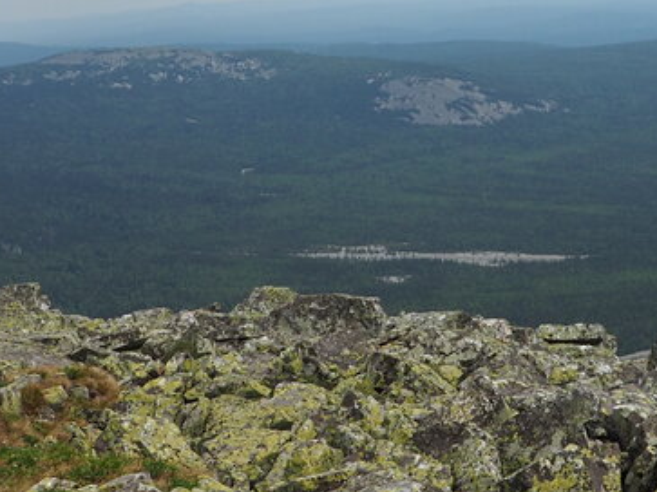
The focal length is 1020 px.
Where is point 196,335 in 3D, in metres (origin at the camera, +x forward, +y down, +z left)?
(45.44, 3.87, 5.53)

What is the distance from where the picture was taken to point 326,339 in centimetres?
4135

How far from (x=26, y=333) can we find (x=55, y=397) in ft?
50.4

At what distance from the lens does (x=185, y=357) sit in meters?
41.9

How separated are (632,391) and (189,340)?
20.2 meters

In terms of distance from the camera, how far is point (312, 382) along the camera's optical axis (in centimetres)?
3774

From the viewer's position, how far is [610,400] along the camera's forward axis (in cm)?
2595

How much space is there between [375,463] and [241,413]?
28.1 ft

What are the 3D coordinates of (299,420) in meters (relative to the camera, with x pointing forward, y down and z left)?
(31.85, 5.35, 0.75)

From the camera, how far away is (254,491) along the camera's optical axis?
24.8 m

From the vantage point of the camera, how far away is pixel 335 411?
104ft

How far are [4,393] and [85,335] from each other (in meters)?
17.0

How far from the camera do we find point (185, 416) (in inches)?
1367

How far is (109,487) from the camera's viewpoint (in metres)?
23.4

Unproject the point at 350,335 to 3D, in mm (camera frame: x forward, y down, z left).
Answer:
(42879, 3726, -1071)

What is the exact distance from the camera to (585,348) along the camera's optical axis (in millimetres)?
49834
